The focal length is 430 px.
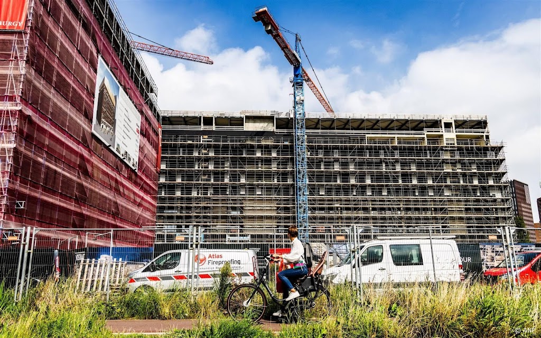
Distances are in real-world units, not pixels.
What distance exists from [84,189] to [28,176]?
5244 mm

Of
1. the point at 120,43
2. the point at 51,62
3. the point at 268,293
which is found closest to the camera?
the point at 268,293

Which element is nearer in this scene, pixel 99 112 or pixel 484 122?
pixel 99 112

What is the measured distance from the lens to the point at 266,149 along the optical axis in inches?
2179

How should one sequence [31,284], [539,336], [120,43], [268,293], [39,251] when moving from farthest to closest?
1. [120,43]
2. [39,251]
3. [31,284]
4. [268,293]
5. [539,336]

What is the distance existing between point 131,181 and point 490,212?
45.7 meters

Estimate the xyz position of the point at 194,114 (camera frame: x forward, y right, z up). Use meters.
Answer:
(57.19, -10.12, 7.23)

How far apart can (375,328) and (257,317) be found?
224cm

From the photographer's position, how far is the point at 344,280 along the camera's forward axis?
30.5ft

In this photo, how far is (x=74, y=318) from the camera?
19.0 feet

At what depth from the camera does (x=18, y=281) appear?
9.80 m

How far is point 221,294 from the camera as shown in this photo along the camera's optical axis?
28.1ft

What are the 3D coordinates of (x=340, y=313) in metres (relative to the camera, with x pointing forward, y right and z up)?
(6.34, 1.04, -2.14)

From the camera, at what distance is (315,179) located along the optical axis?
175ft

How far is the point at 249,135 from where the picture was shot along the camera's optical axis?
185 ft

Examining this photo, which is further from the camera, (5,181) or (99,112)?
(99,112)

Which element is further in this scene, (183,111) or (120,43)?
(183,111)

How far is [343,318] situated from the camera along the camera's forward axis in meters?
5.93

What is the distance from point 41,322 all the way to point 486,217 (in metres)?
58.5

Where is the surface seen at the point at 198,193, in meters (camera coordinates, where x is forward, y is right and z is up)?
(52.09, -8.71, -2.99)

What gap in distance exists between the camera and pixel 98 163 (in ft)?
78.4

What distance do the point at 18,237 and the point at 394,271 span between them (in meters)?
9.04

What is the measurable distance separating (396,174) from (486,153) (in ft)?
45.4
